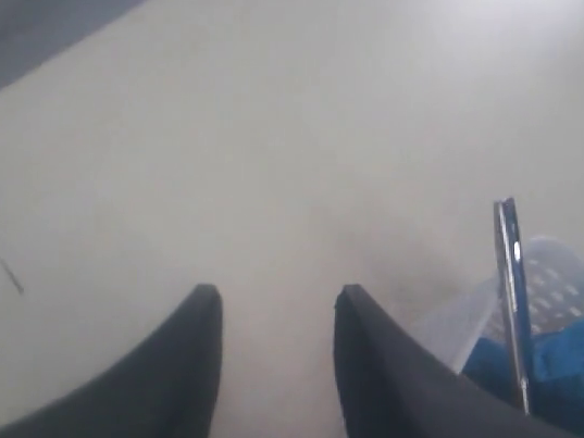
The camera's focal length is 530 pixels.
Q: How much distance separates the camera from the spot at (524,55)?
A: around 0.401 metres
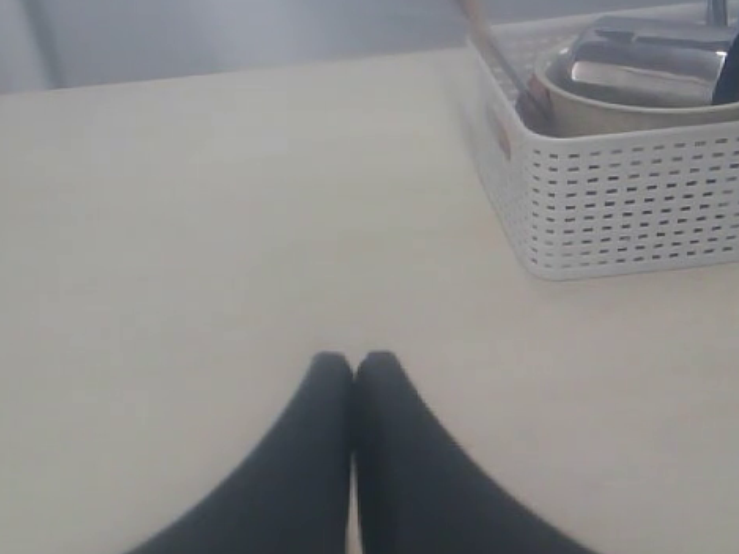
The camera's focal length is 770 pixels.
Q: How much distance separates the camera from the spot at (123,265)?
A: around 0.453 metres
